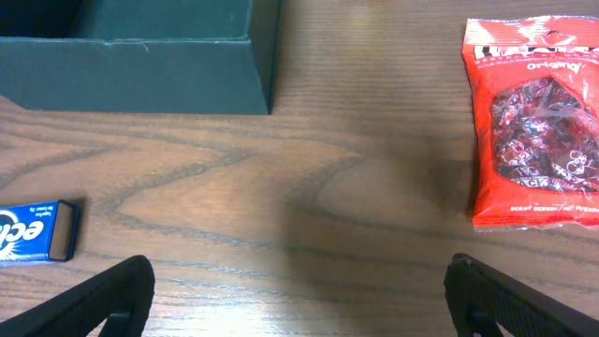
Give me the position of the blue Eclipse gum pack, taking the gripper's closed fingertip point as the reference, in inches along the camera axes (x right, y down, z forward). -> (-6.3, 0.1, 3.7)
